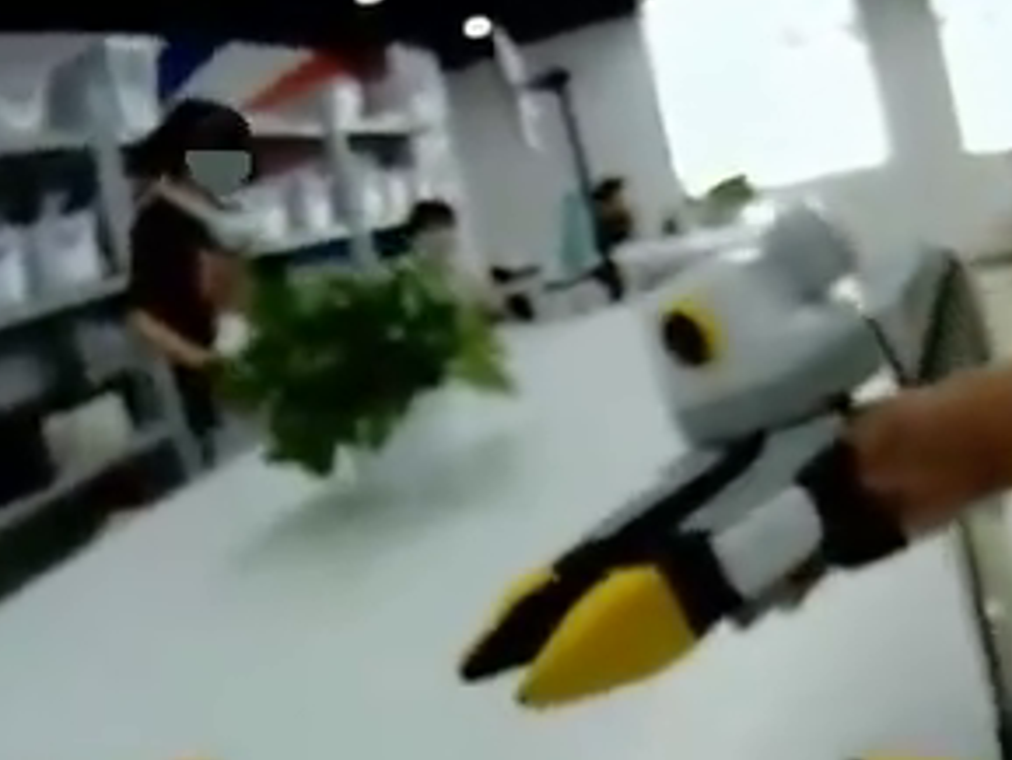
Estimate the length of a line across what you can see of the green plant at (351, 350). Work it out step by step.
Physical size ≈ 29.5 cm
Edge pixels: (238, 403), (460, 301)
Apparent size = √((460 - 238)² + (403 - 301)²) = 244 px
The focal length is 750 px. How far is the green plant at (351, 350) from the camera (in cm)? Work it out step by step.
Depth = focal length × physical size / apparent size = 750 × 29.5 / 244 = 90.7 cm
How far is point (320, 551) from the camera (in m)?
0.830
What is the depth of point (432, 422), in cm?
123.2
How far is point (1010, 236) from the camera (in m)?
4.133
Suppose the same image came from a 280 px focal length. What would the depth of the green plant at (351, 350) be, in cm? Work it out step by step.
Depth = focal length × physical size / apparent size = 280 × 29.5 / 244 = 33.9 cm
